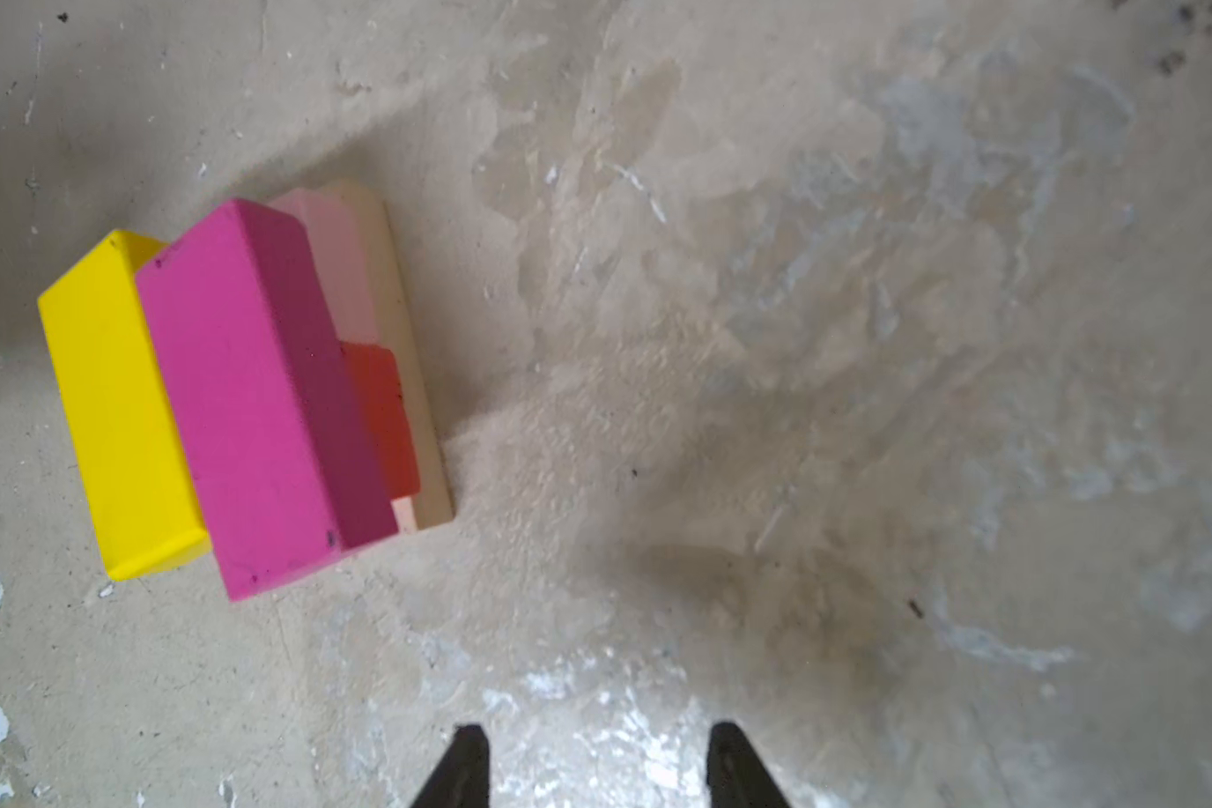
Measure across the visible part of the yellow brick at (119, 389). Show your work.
True size: about 6.0 cm
Edges: (99, 244), (145, 574)
Size in pixels = sqrt((145 - 99)^2 + (574 - 244)^2) = 333 px
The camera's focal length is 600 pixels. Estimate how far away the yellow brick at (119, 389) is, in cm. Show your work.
Distance = focal length * true size / size in pixels = 600 * 6.0 / 333 = 10.8 cm
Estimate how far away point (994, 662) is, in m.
0.10
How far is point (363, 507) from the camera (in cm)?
10.3
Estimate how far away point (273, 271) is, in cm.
10.4
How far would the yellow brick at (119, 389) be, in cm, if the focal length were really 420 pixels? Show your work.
Distance = focal length * true size / size in pixels = 420 * 6.0 / 333 = 7.6 cm
